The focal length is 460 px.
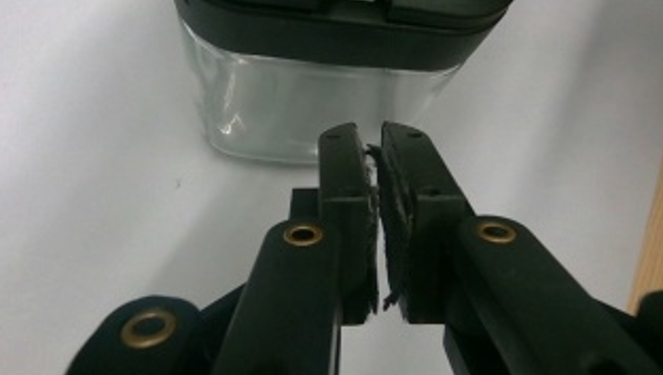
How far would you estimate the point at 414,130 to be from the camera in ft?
0.354

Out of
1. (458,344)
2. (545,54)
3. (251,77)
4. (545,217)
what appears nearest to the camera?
(458,344)

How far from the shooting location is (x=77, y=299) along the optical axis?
0.139m

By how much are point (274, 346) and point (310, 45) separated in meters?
0.062

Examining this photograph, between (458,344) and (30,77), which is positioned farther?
(30,77)

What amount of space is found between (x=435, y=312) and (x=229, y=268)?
8.6 cm

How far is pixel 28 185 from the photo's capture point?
0.146 metres

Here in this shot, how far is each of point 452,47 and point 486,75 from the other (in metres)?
0.106

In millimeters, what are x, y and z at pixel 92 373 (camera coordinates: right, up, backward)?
(-27, -21, -53)

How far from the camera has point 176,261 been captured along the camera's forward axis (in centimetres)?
14.8

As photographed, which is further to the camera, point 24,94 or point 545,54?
point 545,54

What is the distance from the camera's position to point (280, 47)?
0.095 meters

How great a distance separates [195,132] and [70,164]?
41 mm

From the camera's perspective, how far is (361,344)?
150mm

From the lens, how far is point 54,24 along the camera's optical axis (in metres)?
0.165

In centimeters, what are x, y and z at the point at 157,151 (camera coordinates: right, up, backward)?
(-5.9, 1.2, -15.8)

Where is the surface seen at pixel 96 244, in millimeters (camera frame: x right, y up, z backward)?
(-73, -18, -145)

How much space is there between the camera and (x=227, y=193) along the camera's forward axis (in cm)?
15.8

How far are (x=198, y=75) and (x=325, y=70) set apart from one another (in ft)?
0.117

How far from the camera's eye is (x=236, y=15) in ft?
0.280

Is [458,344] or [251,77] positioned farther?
[251,77]

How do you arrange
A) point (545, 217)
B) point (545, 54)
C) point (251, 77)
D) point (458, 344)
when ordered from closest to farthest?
1. point (458, 344)
2. point (251, 77)
3. point (545, 217)
4. point (545, 54)
